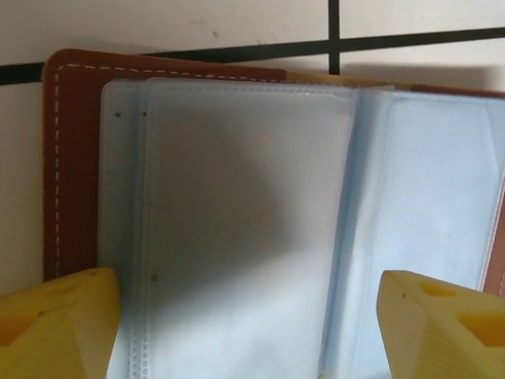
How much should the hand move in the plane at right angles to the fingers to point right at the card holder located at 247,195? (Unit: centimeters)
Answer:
Left: 0.0 cm, then up: 1.7 cm
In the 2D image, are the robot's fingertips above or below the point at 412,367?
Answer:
Above
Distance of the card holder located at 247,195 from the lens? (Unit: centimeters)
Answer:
9.8 cm
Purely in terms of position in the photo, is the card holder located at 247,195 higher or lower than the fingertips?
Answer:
Higher
